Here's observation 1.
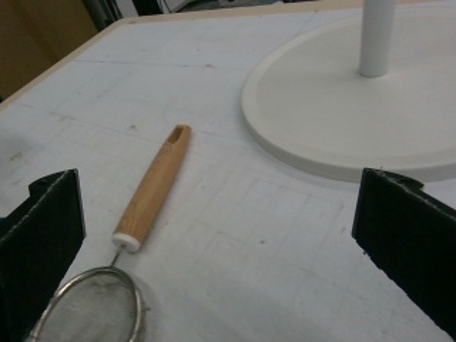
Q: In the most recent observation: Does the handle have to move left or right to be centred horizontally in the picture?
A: right
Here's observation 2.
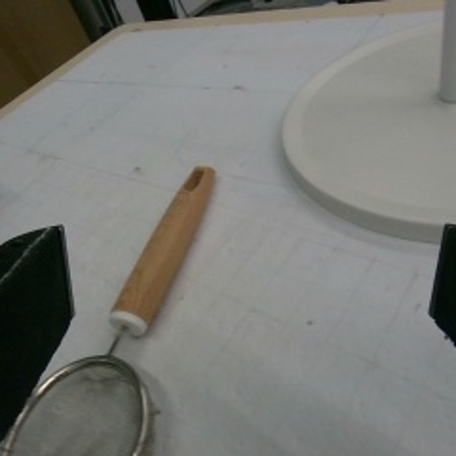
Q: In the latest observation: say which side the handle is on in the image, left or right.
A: left
